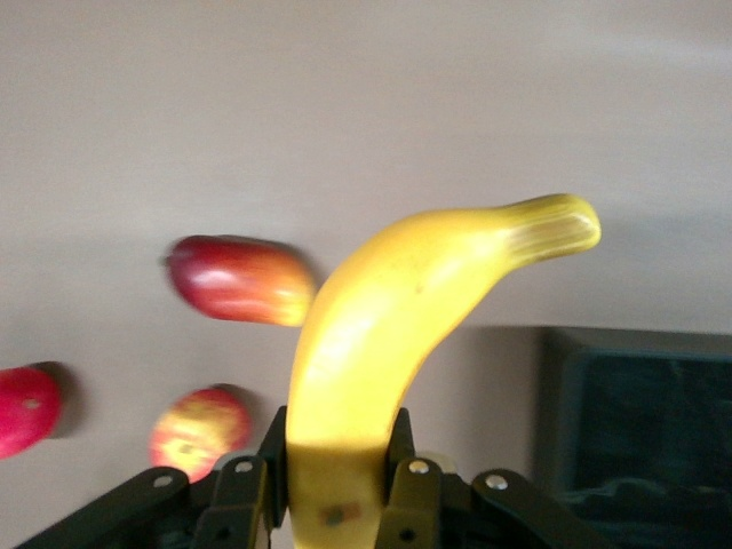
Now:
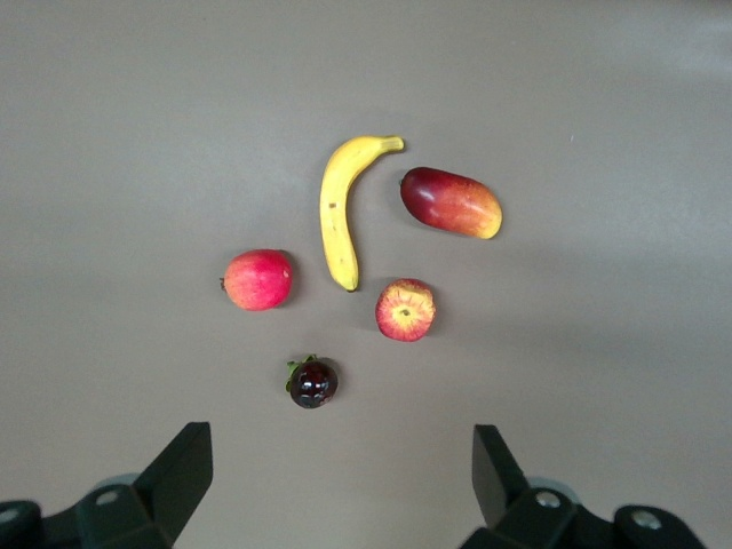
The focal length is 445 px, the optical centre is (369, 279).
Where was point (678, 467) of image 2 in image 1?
out of view
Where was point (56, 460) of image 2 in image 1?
out of view
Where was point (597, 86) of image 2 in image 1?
[429, 88]
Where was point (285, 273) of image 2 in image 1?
[31, 404]
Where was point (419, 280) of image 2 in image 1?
[230, 385]
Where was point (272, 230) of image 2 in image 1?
[34, 335]
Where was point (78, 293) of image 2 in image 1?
out of view
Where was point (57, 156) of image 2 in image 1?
out of view
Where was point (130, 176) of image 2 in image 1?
out of view
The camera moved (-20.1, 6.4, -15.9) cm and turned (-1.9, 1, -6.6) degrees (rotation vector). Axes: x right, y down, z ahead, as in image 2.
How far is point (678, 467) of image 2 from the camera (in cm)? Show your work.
In image 1: out of view, so can't triangulate
Depth: about 55.6 cm
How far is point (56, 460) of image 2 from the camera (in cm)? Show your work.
In image 1: out of view, so can't triangulate
Depth: about 65.1 cm
